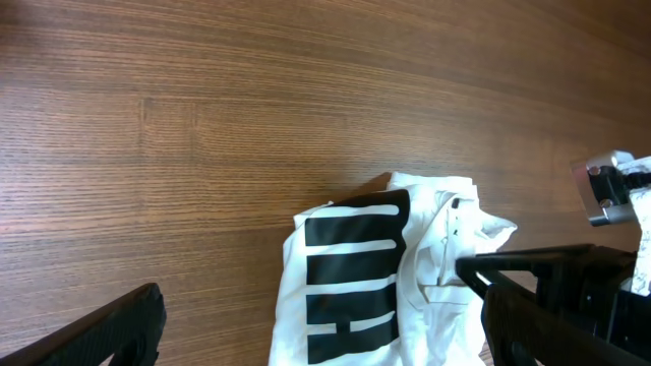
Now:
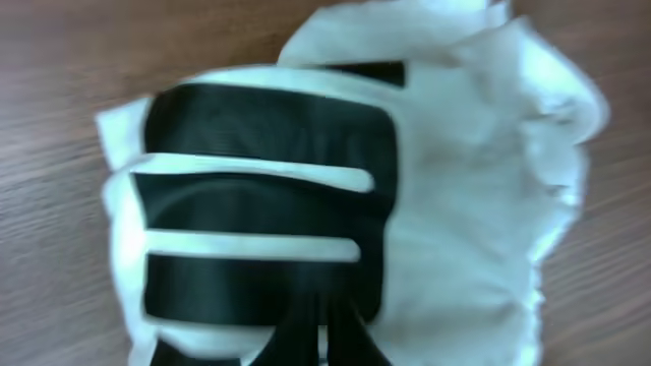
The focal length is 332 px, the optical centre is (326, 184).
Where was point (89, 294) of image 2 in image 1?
[258, 298]
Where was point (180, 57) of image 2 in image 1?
[333, 186]
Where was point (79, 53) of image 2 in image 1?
[294, 177]
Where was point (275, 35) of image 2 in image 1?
[374, 183]
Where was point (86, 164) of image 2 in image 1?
[280, 228]
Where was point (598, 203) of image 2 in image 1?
hidden
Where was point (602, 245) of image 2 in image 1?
hidden
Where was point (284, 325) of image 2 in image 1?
on the gripper
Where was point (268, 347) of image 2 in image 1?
on the gripper
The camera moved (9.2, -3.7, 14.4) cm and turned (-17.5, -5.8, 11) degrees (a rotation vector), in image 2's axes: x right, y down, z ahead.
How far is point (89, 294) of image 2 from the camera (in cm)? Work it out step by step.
Same point in image 1: (258, 298)
Lens distortion: small
Corrected for the turn = (258, 298) rotated by (17.5, 5.8, -11) degrees = (307, 199)
Shift in x = 307 − 89 = 218 px
Pixels from centre = 307 − 326 = -19 px
Depth = (focal length × move right − pixels from centre × move ahead) / shift = (332 × 9.2 − (-19) × 14.4) / 218 = (3054.4 − (-273.6)) / 218 = 3328 / 218 = 15.3 cm
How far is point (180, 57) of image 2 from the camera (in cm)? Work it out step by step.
Same point in image 1: (333, 186)
Lens distortion: small
Corrected for the turn = (333, 186) rotated by (17.5, 5.8, -11) degrees = (358, 77)
Shift in x = 358 − 180 = 178 px
Pixels from centre = 358 − 326 = 32 px
Depth = (focal length × move right − pixels from centre × move ahead) / shift = (332 × 9.2 − 32 × 14.4) / 178 = (3054.4 − 460.8) / 178 = 2593.6 / 178 = 14.6 cm
